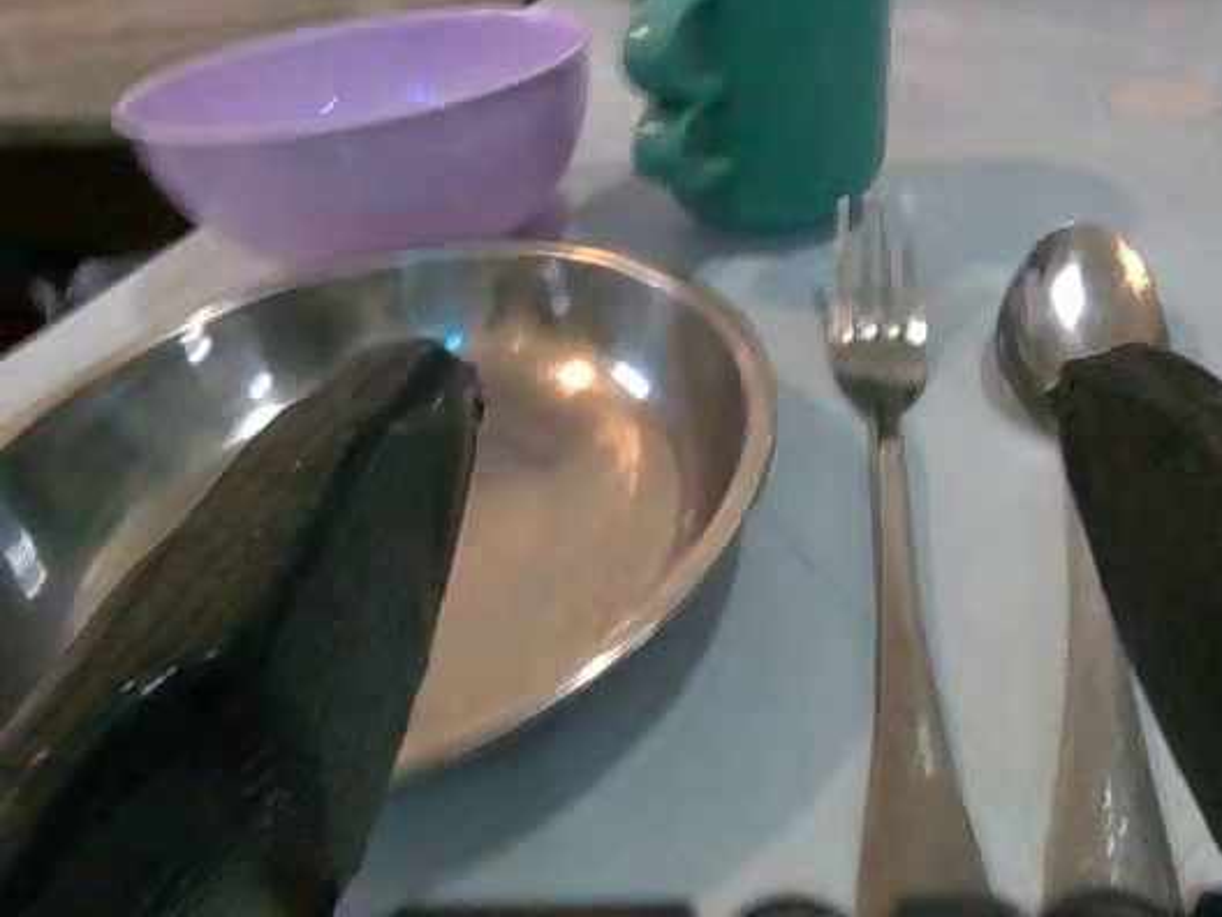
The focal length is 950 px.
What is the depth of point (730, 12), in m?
0.249
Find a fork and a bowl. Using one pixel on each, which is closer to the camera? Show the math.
Fork: pixel (922, 853), depth ≈ 13.5 cm
Bowl: pixel (399, 130), depth ≈ 24.0 cm
Depths: 13.5 < 24.0
Closer: fork
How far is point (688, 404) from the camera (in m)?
0.209
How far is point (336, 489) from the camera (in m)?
0.068
